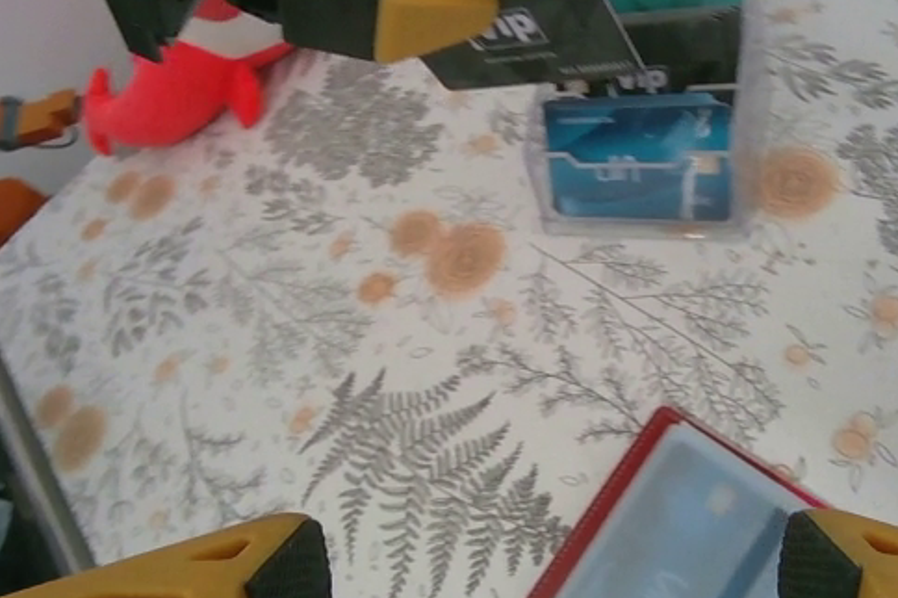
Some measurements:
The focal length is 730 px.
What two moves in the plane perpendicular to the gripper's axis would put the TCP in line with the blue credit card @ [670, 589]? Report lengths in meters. Right 0.04 meters, down 0.16 meters.
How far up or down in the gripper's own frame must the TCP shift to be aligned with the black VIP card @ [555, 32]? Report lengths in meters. Up 0.04 meters.
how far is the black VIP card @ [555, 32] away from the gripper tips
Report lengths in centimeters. About 18 centimeters.
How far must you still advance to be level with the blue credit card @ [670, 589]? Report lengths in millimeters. About 129 millimeters.
